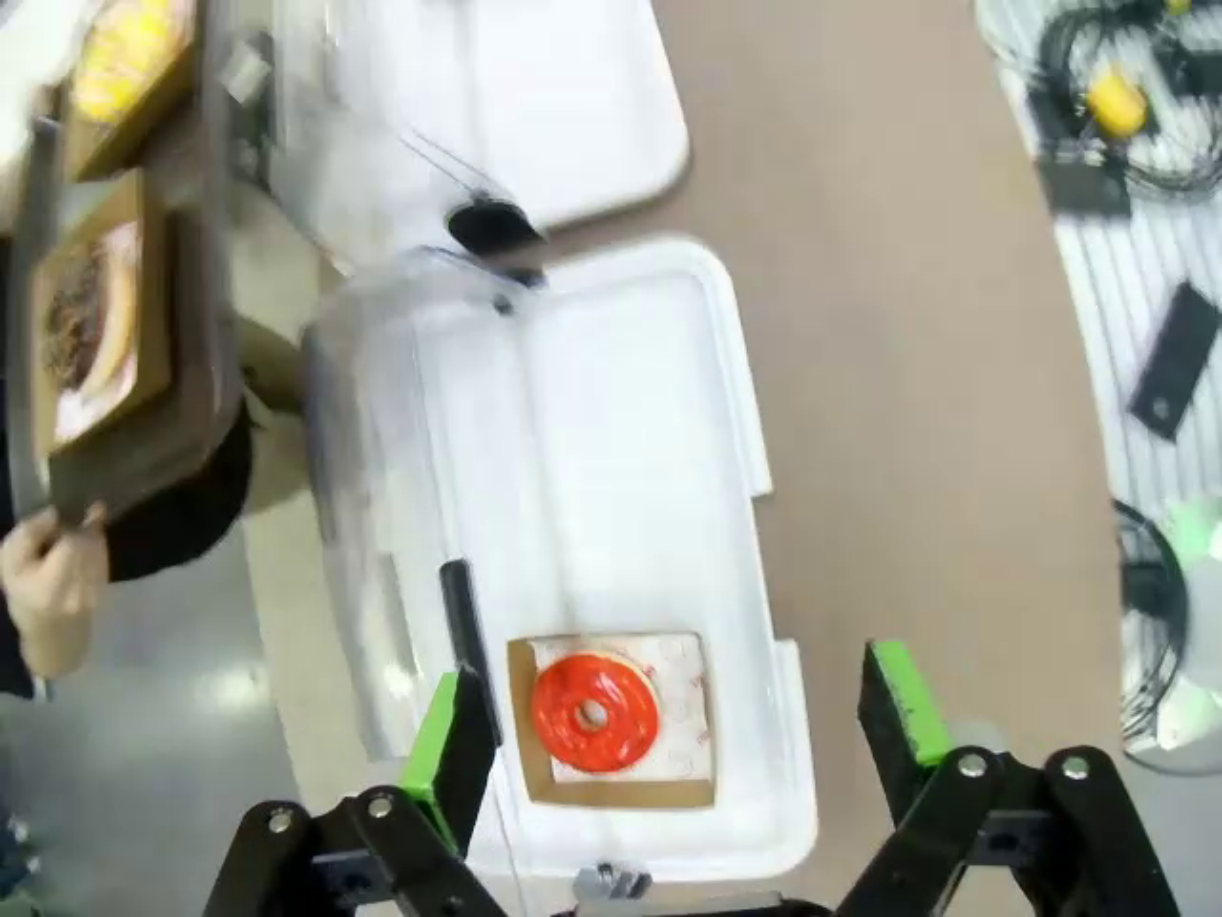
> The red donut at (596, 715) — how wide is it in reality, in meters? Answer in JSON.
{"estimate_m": 0.088}
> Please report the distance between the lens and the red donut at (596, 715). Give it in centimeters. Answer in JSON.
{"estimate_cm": 47.5}
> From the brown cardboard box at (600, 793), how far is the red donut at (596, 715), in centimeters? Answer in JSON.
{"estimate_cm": 6.4}
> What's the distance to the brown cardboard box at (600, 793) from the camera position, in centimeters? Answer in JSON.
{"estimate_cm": 47.4}
